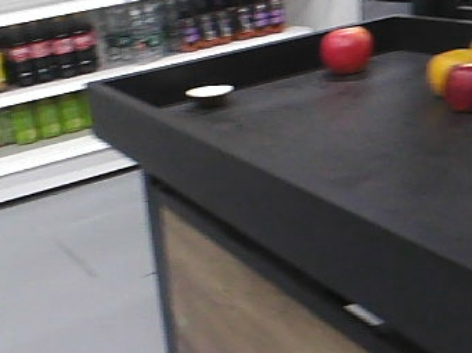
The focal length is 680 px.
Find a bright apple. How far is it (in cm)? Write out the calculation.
Pixel: (346, 47)
Edges: (320, 50), (371, 50)
Size in pixels = 371 - 320 = 51 px
Physical size ≈ 9.8 cm
Depth = focal length · physical size / size in pixels = 680 · 9.8 / 51 = 130.7 cm
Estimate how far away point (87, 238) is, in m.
2.594
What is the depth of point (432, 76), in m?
1.149
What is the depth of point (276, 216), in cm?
61.5
